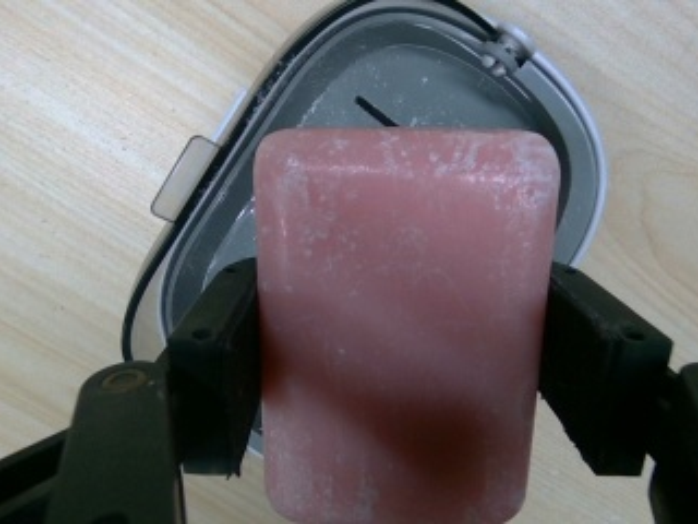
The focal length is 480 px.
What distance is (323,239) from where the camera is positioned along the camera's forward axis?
0.08 metres

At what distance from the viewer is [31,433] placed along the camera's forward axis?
0.21m

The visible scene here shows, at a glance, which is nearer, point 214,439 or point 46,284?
point 214,439

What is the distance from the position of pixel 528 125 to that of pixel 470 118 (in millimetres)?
15

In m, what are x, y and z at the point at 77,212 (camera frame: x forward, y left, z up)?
(0.175, 0.100, 0.018)

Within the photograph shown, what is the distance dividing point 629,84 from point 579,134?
69 millimetres

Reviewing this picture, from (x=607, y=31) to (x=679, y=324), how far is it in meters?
0.11

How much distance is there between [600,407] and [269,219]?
5.9 centimetres

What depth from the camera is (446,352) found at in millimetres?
79

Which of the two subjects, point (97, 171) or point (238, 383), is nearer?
point (238, 383)

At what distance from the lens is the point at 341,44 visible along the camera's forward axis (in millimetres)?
119

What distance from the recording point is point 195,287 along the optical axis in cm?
14.6

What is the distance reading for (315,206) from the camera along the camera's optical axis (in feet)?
0.25

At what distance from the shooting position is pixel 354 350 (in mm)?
80

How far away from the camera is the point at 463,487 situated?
3.30 inches

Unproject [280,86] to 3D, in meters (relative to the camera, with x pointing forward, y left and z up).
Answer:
(0.121, 0.018, 0.045)

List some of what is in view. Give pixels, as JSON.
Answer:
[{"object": "open grey soap case", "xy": [568, 164]}]

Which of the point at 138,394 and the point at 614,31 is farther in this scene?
the point at 614,31
